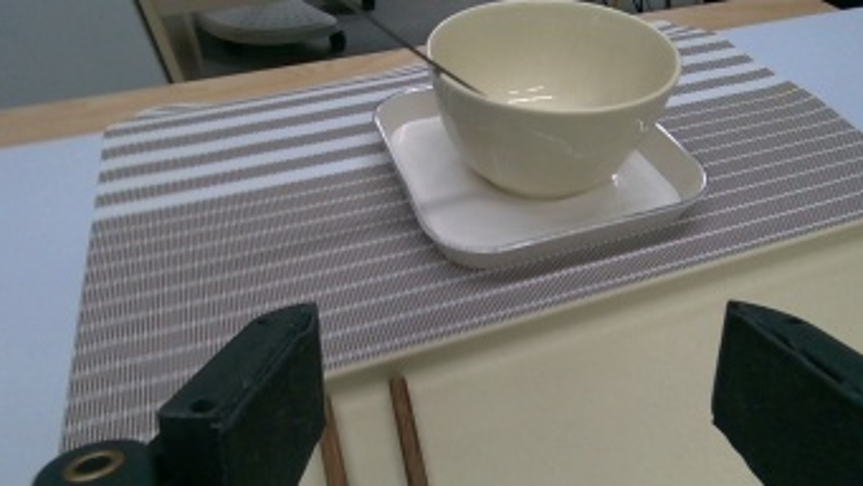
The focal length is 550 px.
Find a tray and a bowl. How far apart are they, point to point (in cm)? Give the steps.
Tray: at (492, 229), depth: about 27.4 cm
Bowl: at (570, 67), depth: about 31.0 cm
Difference in the image plane: about 10.7 cm
Depth difference = 31.0 - 27.4 = 3.6 cm
Straight-line distance = sqrt(difference in the image plane^2 + depth difference^2) = sqrt(10.7^2 + 3.6^2) = 11.3 cm
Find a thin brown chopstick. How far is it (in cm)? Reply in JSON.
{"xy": [398, 386], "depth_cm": 21.0}
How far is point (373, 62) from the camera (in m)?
0.450
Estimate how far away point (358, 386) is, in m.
0.210
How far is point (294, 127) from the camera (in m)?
0.340
